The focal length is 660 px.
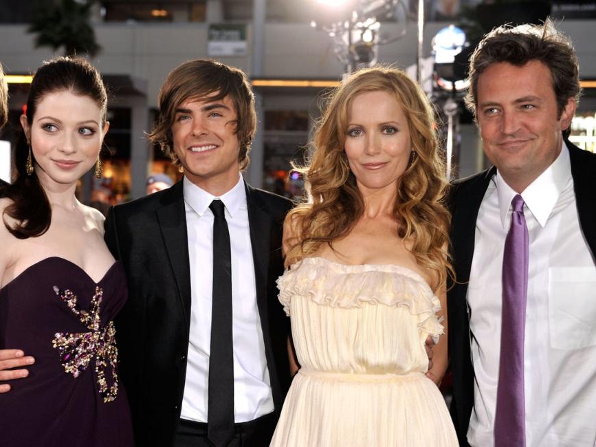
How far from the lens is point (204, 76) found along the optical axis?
106 inches

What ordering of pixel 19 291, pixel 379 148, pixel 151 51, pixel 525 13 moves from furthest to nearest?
pixel 151 51 > pixel 525 13 > pixel 379 148 > pixel 19 291

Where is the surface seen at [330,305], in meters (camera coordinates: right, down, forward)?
(0.12, 0.30, 2.37)

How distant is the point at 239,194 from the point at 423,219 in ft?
2.49

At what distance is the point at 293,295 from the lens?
2.48 m

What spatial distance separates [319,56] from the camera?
1522 cm

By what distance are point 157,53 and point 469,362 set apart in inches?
579

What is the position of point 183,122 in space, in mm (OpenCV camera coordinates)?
(-474, -416, 2704)

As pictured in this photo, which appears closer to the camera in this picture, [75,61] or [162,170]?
[75,61]

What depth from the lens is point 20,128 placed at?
249 centimetres

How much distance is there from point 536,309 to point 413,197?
63 centimetres

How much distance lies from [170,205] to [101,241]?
0.31 metres

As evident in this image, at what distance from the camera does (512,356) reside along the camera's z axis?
232 centimetres

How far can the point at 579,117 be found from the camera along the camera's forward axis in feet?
44.4

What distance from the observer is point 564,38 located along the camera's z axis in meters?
2.59

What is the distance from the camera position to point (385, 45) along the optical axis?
14.9 m

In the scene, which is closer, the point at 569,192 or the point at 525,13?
the point at 569,192

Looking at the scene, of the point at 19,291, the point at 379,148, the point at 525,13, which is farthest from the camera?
the point at 525,13

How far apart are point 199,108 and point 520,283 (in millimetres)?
1425

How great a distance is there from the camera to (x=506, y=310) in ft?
7.67

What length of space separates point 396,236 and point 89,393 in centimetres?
128

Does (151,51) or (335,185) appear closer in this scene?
(335,185)

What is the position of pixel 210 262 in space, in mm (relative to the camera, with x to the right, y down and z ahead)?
(-345, 152, 2571)
